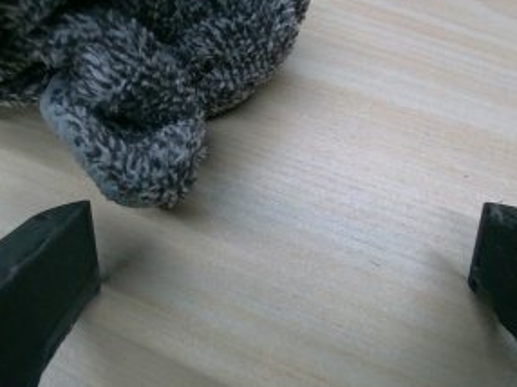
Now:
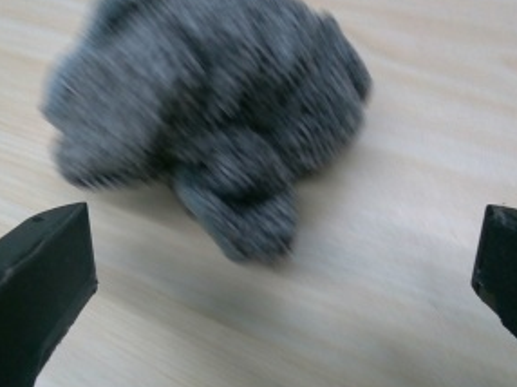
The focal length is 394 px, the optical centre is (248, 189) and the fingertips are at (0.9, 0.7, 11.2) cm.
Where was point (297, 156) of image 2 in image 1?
[207, 69]
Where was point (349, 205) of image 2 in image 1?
[278, 143]
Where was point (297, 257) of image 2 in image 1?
[209, 204]
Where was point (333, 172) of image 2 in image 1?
[261, 105]
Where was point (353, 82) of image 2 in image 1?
out of view
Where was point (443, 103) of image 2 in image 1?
[398, 34]
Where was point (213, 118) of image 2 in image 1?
out of view
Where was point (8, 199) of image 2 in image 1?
out of view
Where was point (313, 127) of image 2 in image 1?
[227, 29]
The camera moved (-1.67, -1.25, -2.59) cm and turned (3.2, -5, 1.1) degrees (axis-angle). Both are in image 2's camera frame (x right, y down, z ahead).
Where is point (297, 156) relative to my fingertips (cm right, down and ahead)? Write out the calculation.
Same point in image 1: (207, 69)
Lens distortion: small
With the camera's turn undone = (207, 69) rotated by (-3.2, 5, -1.1) degrees = (240, 94)
Parallax in y = 94 - 156 = -62 px
Pixels from centre = 94 - 189 = -95 px
Depth = (focal length × move down - pixels from centre × move ahead) / parallax = (394 × (-1.25) - (-95) × (-2.59)) / (-62) = (-492.5 - 246.05) / (-62) = -738.55 / (-62) = 11.9 cm
Right of the camera = (x - centre x) × depth / focal length = (297 - 248) × 11.9 / 394 = 1.5 cm
Down from the camera = (y - centre y) × depth / focal length = (156 - 189) × 11.9 / 394 = -1.0 cm
From the fingertips = (right, down, depth) - fingertips = (1.5, -1.0, 11.9) - (0.9, 0.7, 11.2) = (0.6, -1.7, 0.7) cm
Between the fingers? maybe
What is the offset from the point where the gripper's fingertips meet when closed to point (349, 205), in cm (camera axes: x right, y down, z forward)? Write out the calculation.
Same point in image 1: (278, 143)
Lens distortion: small
With the camera's turn undone = (278, 143) rotated by (-3.2, 5, -1.1) degrees = (312, 164)
Parallax in y = 164 - 205 = -41 px
Pixels from centre = 164 - 189 = -25 px
Depth = (focal length × move down - pixels from centre × move ahead) / parallax = (394 × (-1.25) - (-25) × (-2.59)) / (-41) = (-492.5 - 64.75) / (-41) = -557.25 / (-41) = 13.6 cm
Right of the camera = (x - centre x) × depth / focal length = (349 - 248) × 13.6 / 394 = 3.5 cm
Down from the camera = (y - centre y) × depth / focal length = (205 - 189) × 13.6 / 394 = 0.6 cm
From the fingertips = (right, down, depth) - fingertips = (3.5, 0.6, 13.6) - (0.9, 0.7, 11.2) = (2.6, -0.1, 2.4) cm
Between the fingers? no
